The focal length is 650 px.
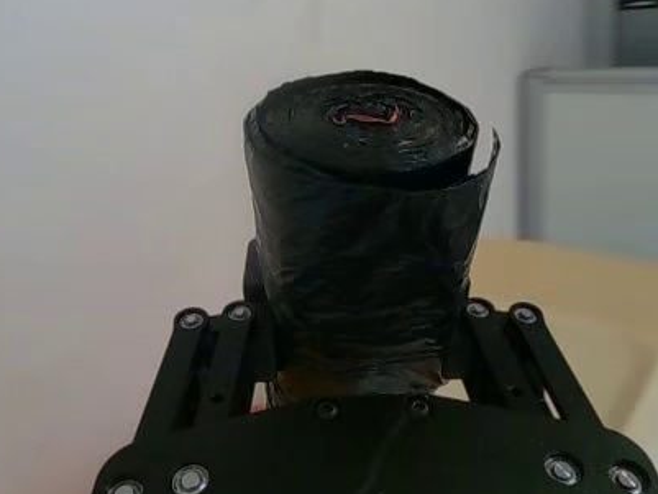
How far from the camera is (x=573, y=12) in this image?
0.926 metres

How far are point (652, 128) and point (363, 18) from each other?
0.501m

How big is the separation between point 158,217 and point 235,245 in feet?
0.253

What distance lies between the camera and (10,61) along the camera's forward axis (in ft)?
1.122

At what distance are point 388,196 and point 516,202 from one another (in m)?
0.786

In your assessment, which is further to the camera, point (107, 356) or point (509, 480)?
point (107, 356)

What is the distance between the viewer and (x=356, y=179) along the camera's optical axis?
12.9 centimetres

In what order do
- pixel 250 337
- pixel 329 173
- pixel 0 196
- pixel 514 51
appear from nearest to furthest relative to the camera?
1. pixel 329 173
2. pixel 250 337
3. pixel 0 196
4. pixel 514 51

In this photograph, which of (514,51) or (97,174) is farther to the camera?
(514,51)

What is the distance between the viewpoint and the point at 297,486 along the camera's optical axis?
0.347 ft

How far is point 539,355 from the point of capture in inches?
5.81

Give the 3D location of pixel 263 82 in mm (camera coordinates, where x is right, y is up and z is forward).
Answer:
(-49, 124, 483)

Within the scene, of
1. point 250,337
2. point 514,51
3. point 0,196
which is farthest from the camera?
point 514,51

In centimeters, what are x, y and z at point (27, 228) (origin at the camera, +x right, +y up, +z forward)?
(-17.3, 1.1, 37.3)

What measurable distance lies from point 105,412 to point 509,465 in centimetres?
38.1

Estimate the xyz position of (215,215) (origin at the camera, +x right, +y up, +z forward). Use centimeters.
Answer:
(-8.3, 2.4, 48.1)

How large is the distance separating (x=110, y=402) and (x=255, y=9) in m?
0.291

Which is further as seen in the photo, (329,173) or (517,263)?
(517,263)

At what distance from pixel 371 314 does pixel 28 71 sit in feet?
0.948

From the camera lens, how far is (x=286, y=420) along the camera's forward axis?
12.1 centimetres

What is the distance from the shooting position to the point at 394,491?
10.4 cm

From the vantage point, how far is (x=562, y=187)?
92.6cm

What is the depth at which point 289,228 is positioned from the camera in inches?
5.52
